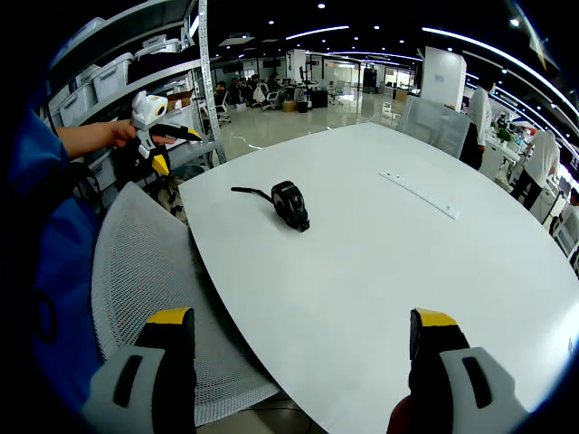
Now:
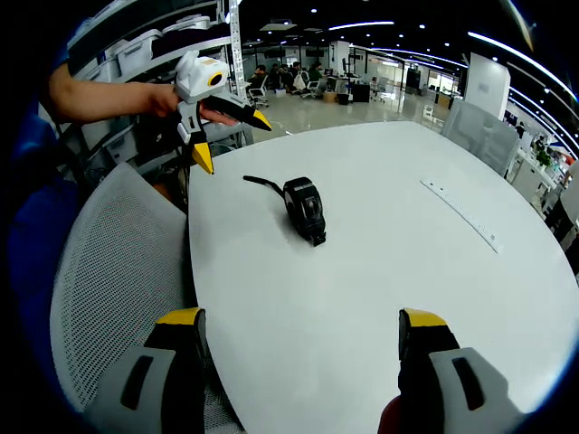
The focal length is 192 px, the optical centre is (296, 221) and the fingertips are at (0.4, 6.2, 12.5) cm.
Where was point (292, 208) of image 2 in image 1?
[281, 205]
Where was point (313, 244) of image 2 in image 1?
[300, 230]
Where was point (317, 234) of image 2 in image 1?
[303, 222]
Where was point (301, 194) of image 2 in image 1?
[288, 193]
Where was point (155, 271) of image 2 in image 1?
[175, 271]
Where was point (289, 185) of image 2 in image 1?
[277, 188]
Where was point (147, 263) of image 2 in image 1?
[164, 267]
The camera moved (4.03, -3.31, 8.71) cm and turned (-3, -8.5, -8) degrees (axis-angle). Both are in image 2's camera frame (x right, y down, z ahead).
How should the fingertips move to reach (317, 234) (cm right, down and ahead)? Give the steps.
Match in image 1: (303, 222)
Lens distortion: small
Without the rotation = (303, 222) rotated by (3, 8.5, 8) degrees = (332, 215)
Disparity in y = 215 - 234 = -19 px
Pixels from centre = 215 - 221 = -6 px
Depth = (focal length * move down - pixels from centre * move ahead) / disparity = (192 * (-3.31) - (-6) * 8.71) / (-19) = (-635.52 - (-52.26)) / (-19) = -583.26 / (-19) = 30.7 cm
Right of the camera = (x - centre x) * depth / focal length = (317 - 296) * 30.7 / 192 = 3.4 cm
Down from the camera = (y - centre y) * depth / focal length = (234 - 221) * 30.7 / 192 = 2.1 cm
Offset = (right, down, depth) - fingertips = (3.4, 2.1, 30.7) - (0.4, 6.2, 12.5) = (3.0, -4.1, 18.2) cm
Would the fingertips close on that exact spot? no
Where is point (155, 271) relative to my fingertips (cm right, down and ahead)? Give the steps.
Match in image 1: (175, 271)
Lens distortion: too large to triangulate
Depth: about 23.8 cm
Right of the camera: about -22.5 cm
Down from the camera: about 7.9 cm
Offset = (right, down, depth) - fingertips = (-22.5, 7.9, 23.8) - (0.4, 6.2, 12.5) = (-22.9, 1.7, 11.3) cm
Would the fingertips close on that exact spot? no
